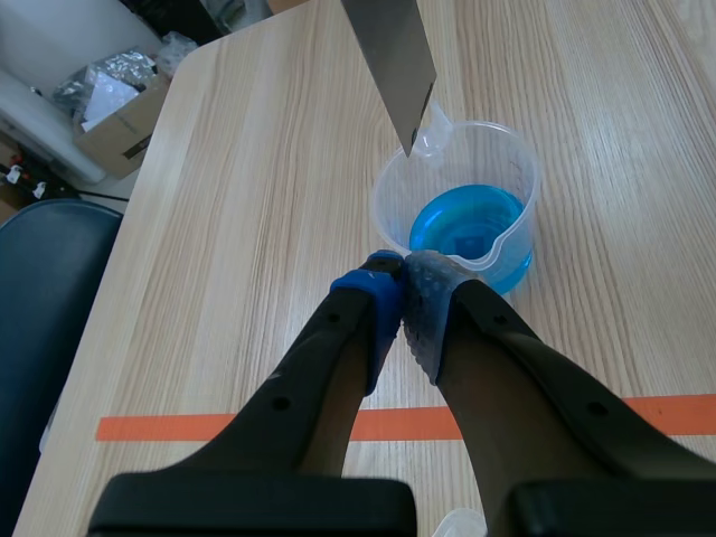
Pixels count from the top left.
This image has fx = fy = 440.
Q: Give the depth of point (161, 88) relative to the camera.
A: 1882 millimetres
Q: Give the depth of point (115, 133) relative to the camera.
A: 1930 millimetres
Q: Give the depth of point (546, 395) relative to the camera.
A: 71 millimetres
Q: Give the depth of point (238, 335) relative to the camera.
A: 364 millimetres
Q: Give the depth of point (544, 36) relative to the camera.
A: 388 millimetres
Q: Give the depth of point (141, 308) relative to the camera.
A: 427 millimetres
